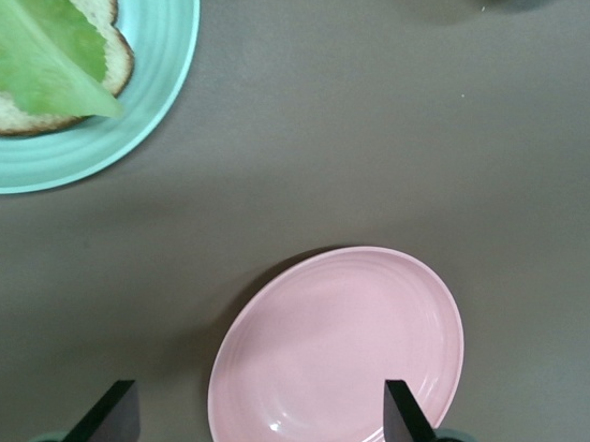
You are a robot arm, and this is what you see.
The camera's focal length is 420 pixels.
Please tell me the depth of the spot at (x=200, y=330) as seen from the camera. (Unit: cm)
27.2 cm
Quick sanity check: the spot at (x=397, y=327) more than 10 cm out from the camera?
yes
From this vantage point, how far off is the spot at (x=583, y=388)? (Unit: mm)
418 mm
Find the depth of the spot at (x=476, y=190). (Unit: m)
0.328 m
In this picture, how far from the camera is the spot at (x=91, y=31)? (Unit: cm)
19.9 cm
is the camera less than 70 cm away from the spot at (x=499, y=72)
yes
